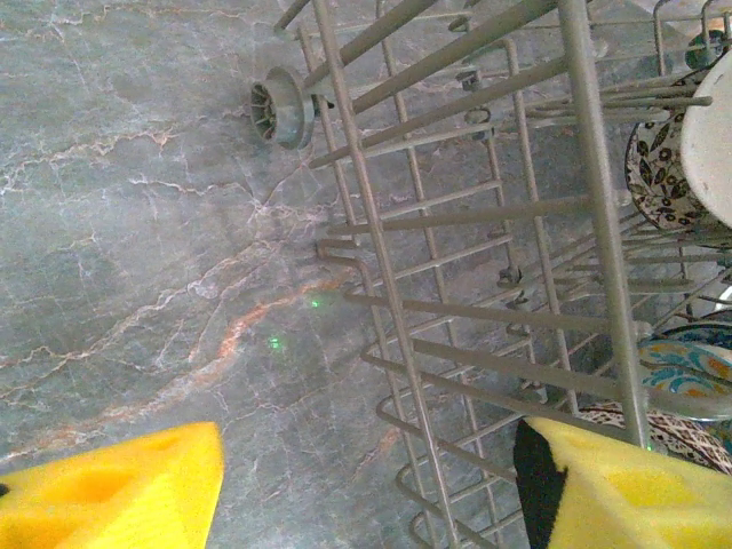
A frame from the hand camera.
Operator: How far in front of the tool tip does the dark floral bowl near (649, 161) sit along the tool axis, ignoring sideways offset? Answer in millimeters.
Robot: 264 mm
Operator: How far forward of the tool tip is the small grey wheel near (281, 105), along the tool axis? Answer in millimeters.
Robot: 131 mm
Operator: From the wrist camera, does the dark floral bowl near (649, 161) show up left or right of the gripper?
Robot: right
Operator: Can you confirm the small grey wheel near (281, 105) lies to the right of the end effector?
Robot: no
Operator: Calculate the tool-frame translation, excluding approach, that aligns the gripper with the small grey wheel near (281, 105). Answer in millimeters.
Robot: left: 36 mm / up: 54 mm
